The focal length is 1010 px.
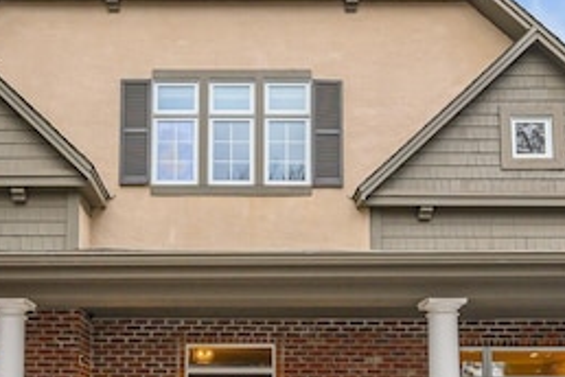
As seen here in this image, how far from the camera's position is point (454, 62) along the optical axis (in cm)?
1241

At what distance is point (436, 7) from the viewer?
1253 cm

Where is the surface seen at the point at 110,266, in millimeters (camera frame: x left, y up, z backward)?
(1559, -704, -9068)

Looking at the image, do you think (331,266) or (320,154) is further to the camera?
(320,154)

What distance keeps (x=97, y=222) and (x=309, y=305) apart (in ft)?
8.86

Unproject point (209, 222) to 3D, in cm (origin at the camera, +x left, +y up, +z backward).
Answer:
(85, -39, -1157)

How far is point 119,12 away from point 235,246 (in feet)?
10.6

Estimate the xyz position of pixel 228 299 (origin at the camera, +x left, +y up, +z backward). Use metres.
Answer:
(0.52, -1.05, -9.63)

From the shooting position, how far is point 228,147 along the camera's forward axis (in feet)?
38.8

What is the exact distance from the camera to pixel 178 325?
1199 centimetres

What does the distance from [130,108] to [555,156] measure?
16.1 feet

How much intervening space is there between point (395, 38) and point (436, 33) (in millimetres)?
523

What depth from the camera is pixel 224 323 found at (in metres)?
12.0

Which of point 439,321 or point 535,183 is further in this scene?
point 535,183

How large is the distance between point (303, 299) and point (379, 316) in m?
2.39

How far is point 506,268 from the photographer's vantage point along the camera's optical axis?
9.31 meters

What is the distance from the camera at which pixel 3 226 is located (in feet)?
35.4

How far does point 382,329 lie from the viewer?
39.6ft

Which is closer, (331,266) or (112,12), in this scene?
(331,266)

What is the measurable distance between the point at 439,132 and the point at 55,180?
432 cm

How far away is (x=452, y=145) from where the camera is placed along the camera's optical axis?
11.6 metres
